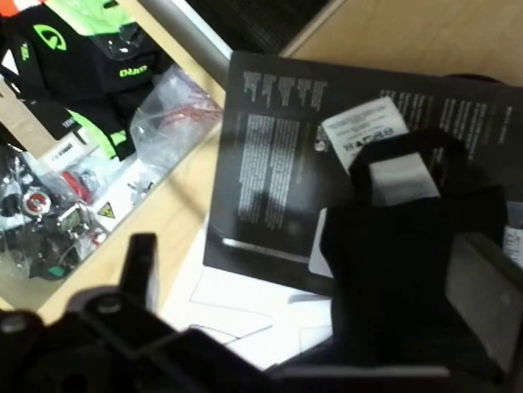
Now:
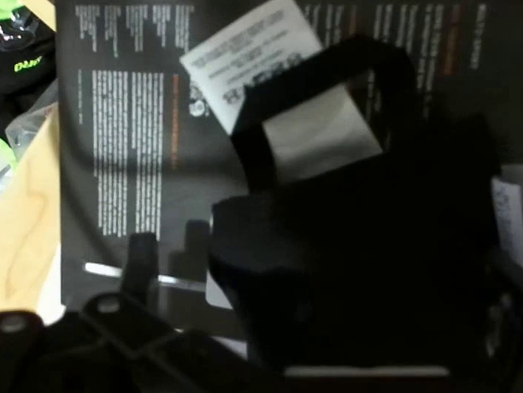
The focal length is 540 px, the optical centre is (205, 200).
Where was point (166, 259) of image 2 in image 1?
[281, 240]
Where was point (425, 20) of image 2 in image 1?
[474, 111]
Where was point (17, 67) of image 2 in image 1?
[122, 73]
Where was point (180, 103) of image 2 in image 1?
[309, 142]
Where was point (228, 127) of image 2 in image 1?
[345, 164]
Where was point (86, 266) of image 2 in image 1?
[224, 240]
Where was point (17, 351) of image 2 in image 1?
on the gripper
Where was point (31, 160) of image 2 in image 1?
[188, 164]
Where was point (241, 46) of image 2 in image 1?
[358, 120]
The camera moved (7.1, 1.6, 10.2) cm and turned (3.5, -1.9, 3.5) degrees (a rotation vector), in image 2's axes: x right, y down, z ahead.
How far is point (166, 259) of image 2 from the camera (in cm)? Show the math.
Match in image 1: (281, 240)
Lens distortion: small
Without the rotation = (281, 240) rotated by (-3.5, 1.9, -3.5) degrees = (303, 268)
Disparity in x = 303 - 166 = 137 px
Pixels from centre = 303 - 205 = 98 px
Depth = (focal length * move right - pixels from centre * move ahead) / disparity = (540 * 7.1 - 98 * 10.2) / 137 = (3834 - 999.6) / 137 = 2834.4 / 137 = 20.7 cm
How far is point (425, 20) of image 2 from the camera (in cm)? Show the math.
Match in image 1: (474, 111)
Lens distortion: small
Without the rotation = (474, 111) rotated by (-3.5, 1.9, -3.5) degrees = (489, 126)
Disparity in y = 126 - 20 = 106 px
Pixels from centre = 126 - 200 = -74 px
Depth = (focal length * move down - pixels from centre * move ahead) / disparity = (540 * 1.6 - (-74) * 10.2) / 106 = (864 - (-754.8)) / 106 = 1618.8 / 106 = 15.3 cm
